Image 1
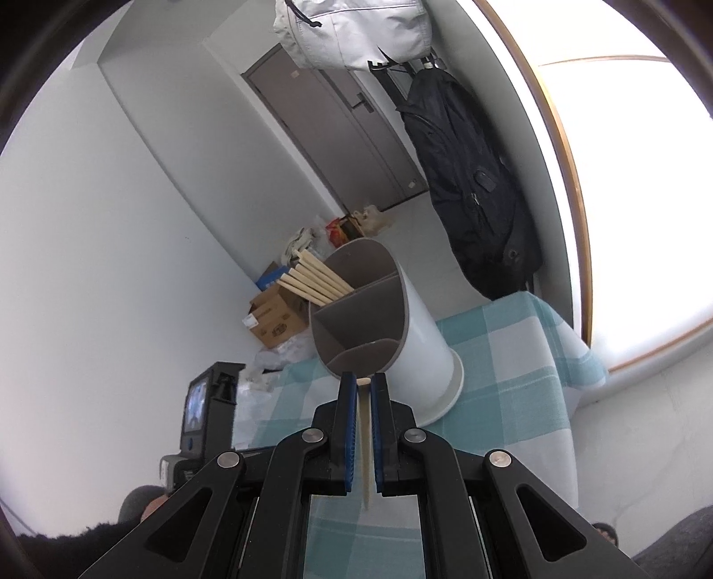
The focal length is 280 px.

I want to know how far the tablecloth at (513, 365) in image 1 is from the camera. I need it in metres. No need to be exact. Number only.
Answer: 0.26
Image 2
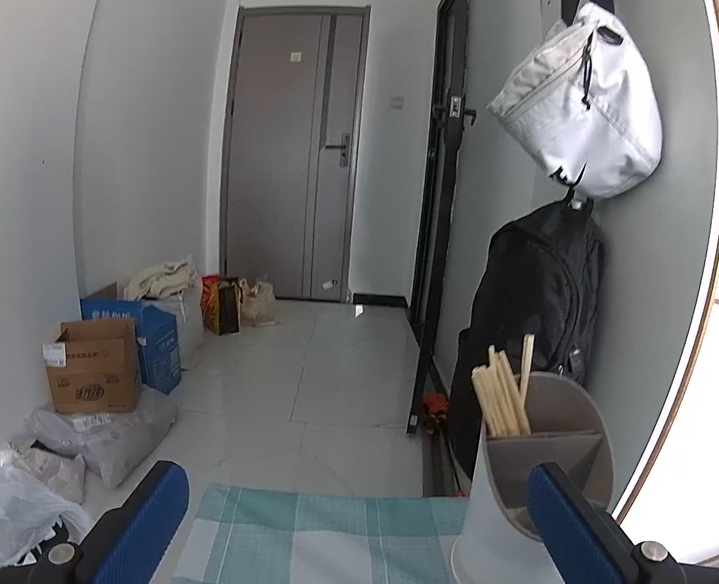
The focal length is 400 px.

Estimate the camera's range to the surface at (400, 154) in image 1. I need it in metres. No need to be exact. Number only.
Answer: 2.14
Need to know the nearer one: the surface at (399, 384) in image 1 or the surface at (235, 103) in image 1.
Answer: surface at (399, 384) in image 1
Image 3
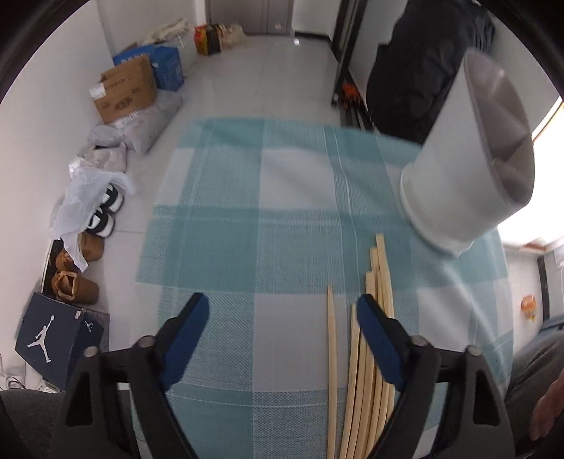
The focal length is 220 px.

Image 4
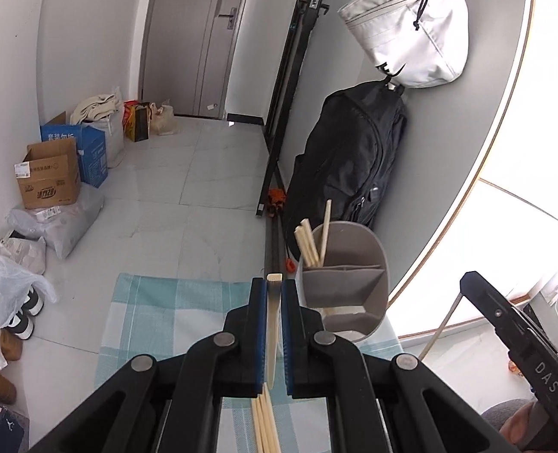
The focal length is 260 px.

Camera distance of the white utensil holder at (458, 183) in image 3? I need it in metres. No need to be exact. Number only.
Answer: 0.12
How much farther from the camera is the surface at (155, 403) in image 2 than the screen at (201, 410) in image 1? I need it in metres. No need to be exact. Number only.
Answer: 0.88
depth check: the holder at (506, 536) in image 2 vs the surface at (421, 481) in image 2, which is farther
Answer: surface at (421, 481) in image 2
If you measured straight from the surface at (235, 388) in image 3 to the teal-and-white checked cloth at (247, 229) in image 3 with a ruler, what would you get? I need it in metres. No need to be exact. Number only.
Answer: 0.12
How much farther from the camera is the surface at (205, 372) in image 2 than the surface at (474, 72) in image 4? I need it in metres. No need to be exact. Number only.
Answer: 1.19
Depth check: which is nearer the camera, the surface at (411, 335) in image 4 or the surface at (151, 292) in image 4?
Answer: surface at (151, 292) in image 4
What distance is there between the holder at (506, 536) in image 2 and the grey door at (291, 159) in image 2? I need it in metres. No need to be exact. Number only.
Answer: 2.46
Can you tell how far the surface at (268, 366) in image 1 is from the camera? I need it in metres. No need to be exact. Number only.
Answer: 1.28
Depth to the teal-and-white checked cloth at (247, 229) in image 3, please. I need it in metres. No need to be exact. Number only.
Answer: 0.17
